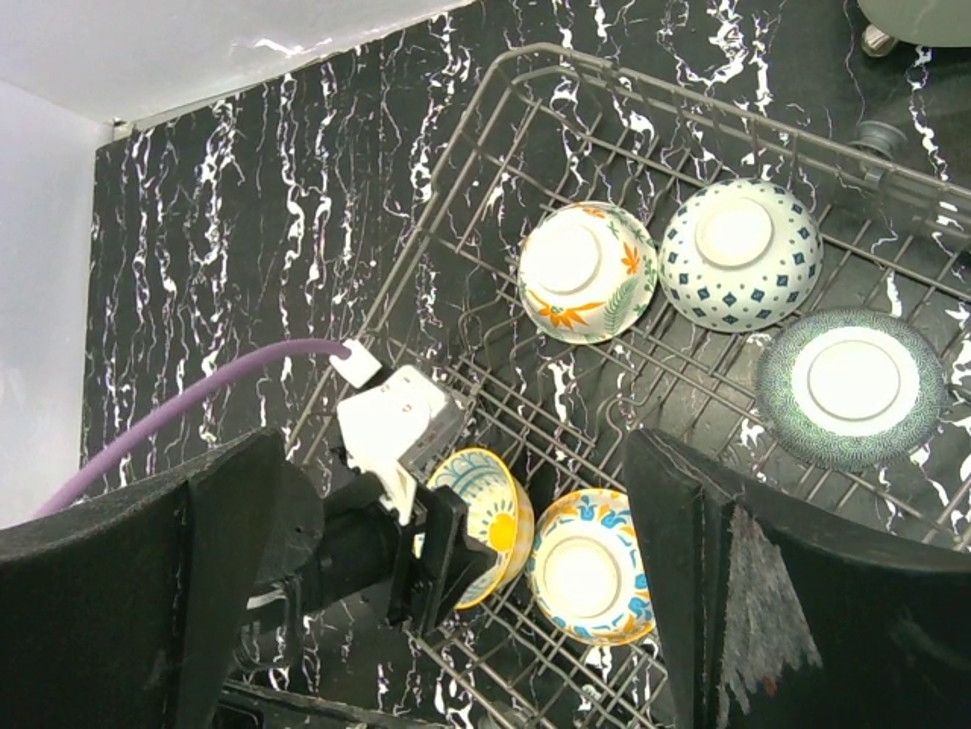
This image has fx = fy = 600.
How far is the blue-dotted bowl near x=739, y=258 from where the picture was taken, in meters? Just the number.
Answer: 0.403
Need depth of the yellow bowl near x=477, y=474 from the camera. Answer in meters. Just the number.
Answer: 0.485
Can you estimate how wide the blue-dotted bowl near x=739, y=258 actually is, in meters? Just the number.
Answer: 0.109
